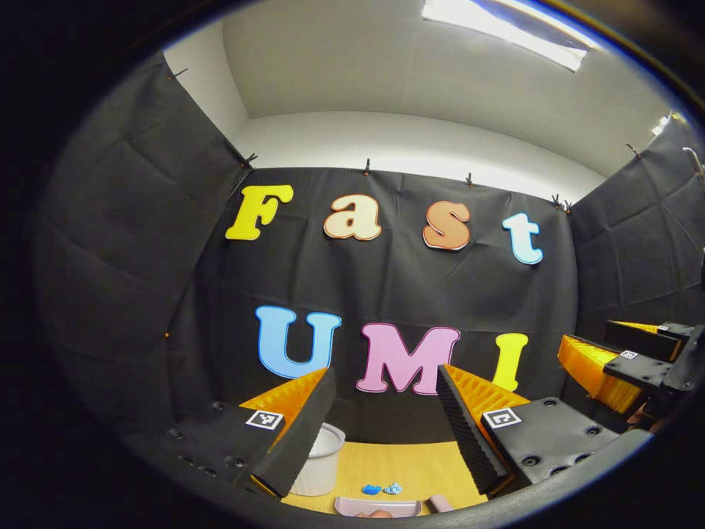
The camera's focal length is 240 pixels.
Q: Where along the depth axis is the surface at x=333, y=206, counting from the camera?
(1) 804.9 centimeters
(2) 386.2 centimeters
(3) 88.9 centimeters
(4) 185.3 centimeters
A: 3
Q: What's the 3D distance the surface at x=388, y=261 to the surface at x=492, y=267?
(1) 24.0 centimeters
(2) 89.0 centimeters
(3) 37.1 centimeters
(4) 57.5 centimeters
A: 3
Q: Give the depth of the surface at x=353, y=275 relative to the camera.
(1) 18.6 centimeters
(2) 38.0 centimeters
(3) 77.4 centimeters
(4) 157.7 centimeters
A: 3
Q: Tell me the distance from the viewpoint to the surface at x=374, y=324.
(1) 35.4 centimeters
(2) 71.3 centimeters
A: 2
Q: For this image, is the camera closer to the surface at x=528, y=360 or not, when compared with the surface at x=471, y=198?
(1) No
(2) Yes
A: 2
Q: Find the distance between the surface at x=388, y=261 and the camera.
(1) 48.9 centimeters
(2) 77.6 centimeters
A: 2
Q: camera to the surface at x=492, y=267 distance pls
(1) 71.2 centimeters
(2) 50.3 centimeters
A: 1
